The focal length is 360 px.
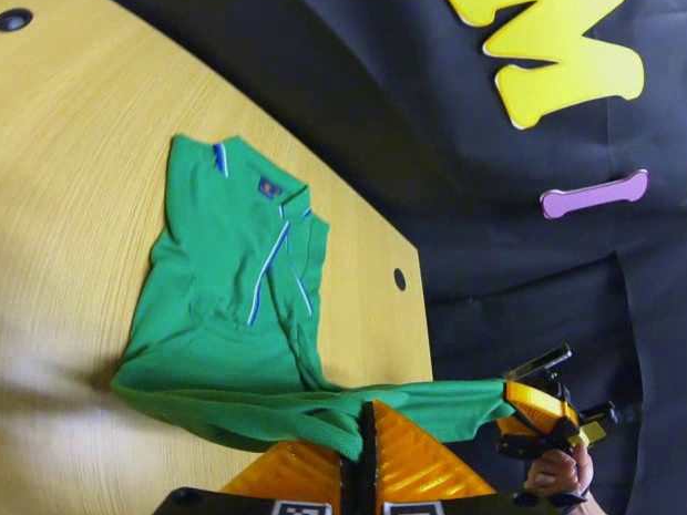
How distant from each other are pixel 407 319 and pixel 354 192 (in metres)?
0.305

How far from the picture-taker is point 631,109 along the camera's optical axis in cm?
41.2

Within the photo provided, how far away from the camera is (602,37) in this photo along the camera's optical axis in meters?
0.316

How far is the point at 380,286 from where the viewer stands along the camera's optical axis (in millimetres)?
648

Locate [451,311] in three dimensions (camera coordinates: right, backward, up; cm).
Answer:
(34.2, -107.8, -19.6)

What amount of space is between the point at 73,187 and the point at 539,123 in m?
0.633

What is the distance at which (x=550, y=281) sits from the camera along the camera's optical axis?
0.929 meters

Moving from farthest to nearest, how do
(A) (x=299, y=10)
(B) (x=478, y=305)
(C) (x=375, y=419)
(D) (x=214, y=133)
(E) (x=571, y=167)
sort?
(B) (x=478, y=305), (E) (x=571, y=167), (D) (x=214, y=133), (A) (x=299, y=10), (C) (x=375, y=419)

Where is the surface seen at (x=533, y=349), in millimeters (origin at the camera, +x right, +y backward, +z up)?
(569, -926, -314)

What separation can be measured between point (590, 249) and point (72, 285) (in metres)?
1.057

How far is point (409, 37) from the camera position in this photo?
36.5cm

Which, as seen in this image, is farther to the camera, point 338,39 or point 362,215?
point 362,215

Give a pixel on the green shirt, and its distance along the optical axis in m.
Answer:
[222,304], 0.328 m

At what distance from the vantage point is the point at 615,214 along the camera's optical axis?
0.657 meters

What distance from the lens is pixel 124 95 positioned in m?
0.297

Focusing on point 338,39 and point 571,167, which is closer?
point 338,39

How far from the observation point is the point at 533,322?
3.073 feet

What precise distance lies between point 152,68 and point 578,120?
0.642 m
